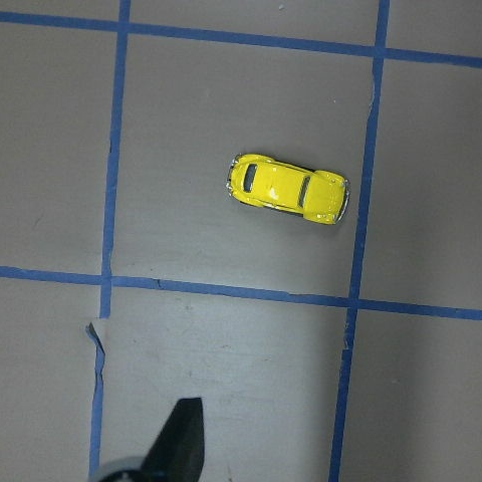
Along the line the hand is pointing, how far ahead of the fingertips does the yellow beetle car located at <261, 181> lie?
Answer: roughly 0.269 meters
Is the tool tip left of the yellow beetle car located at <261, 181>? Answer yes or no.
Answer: no
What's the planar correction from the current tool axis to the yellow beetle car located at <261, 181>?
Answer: left 0.053 meters; up 0.085 meters
